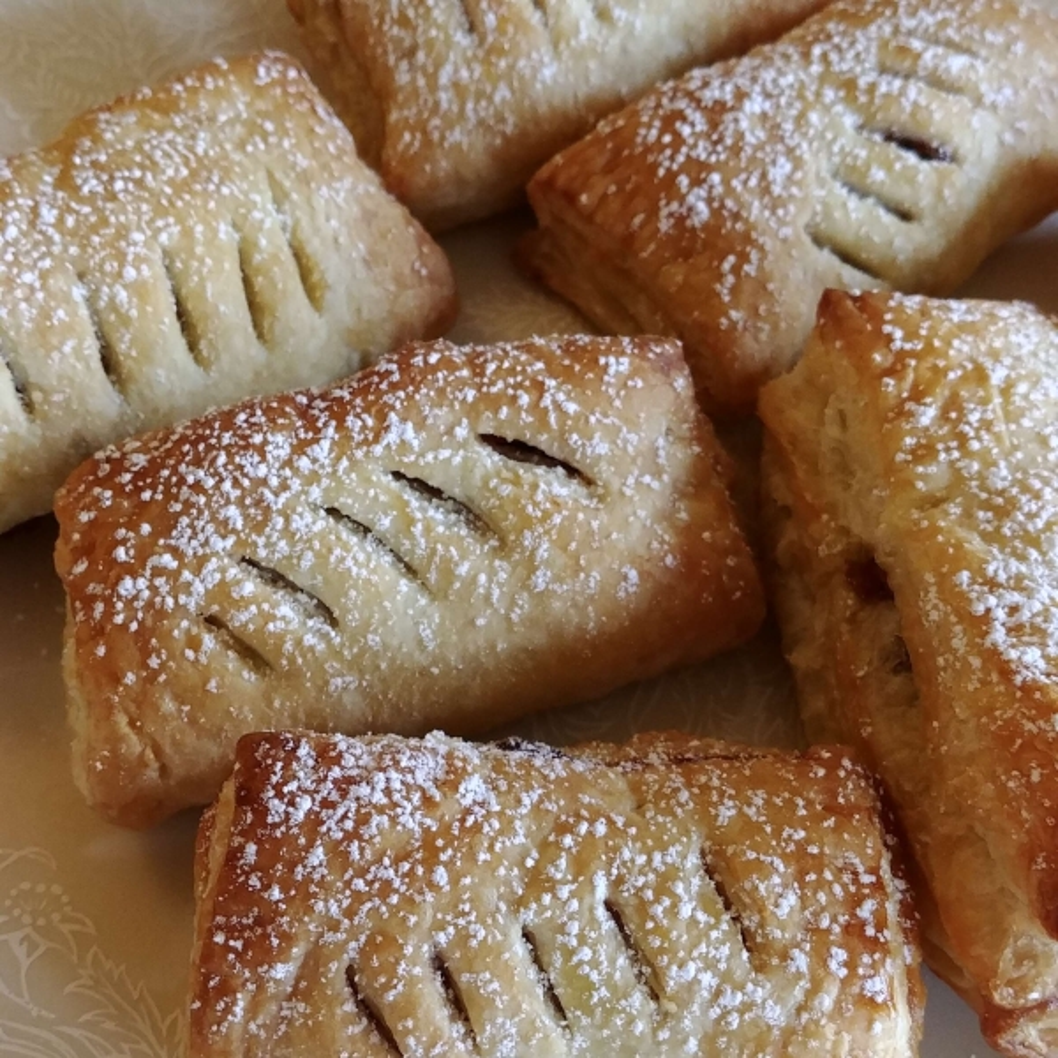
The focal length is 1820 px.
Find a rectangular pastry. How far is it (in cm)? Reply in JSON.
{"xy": [545, 901], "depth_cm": 23.2}
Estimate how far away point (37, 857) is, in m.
0.268
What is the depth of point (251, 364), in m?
0.286
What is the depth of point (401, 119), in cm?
30.7
